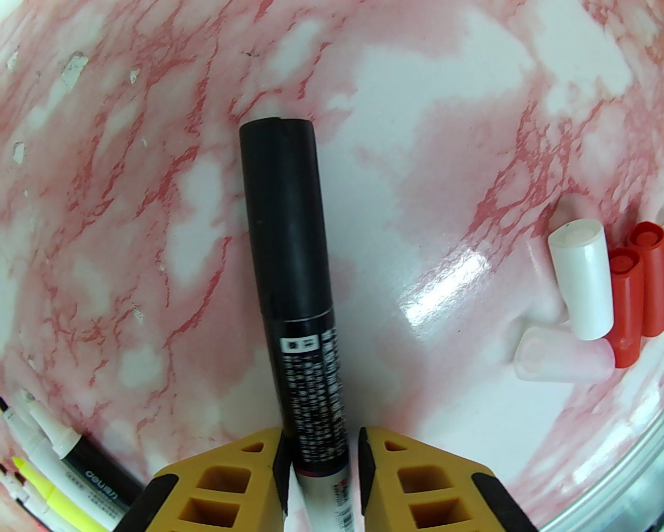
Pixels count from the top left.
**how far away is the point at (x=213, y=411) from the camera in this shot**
The camera is 8.8 cm from the point at (x=213, y=411).

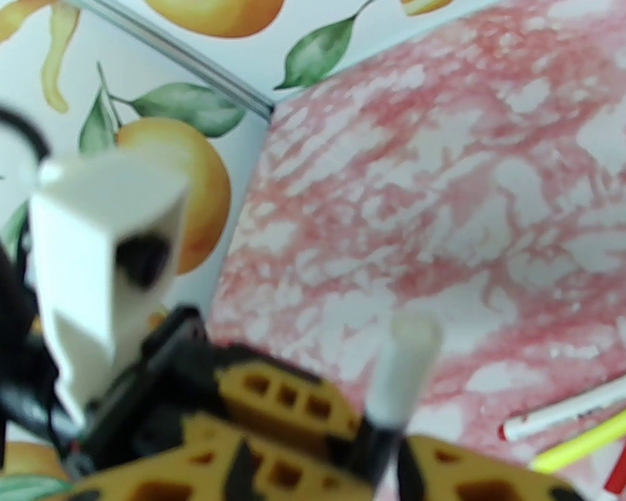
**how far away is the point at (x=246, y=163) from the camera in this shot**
The camera is 87.3 cm from the point at (x=246, y=163).

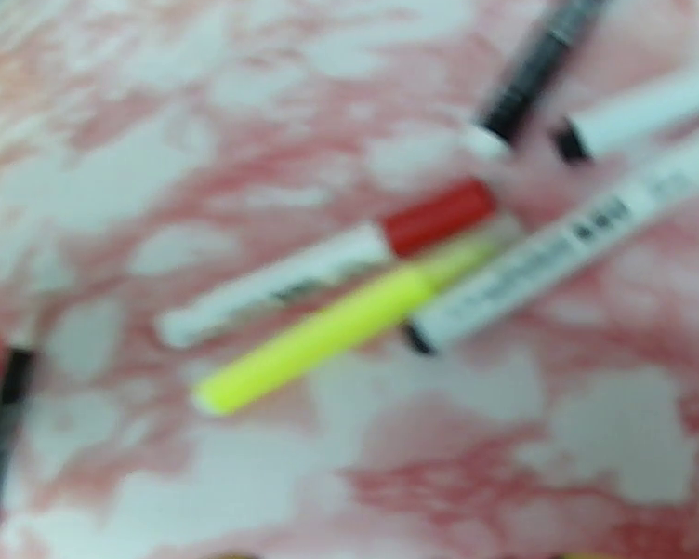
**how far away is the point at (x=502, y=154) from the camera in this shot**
The camera is 21.0 cm from the point at (x=502, y=154).

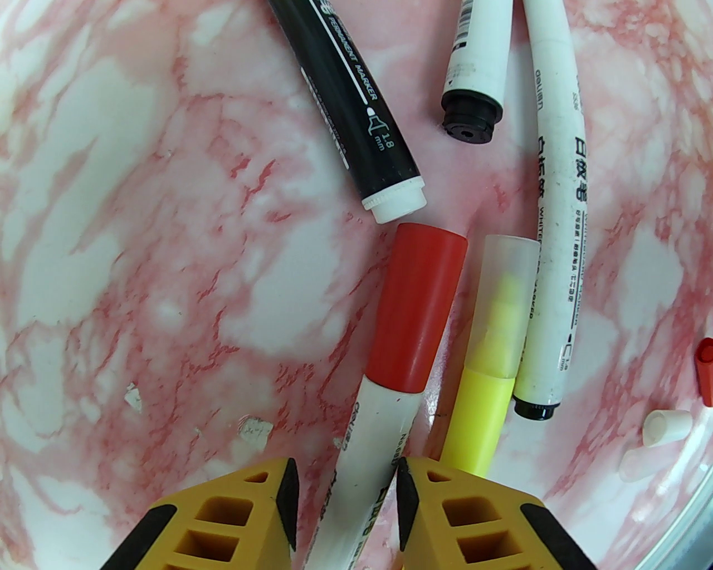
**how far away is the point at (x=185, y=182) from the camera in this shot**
The camera is 8.8 cm from the point at (x=185, y=182).

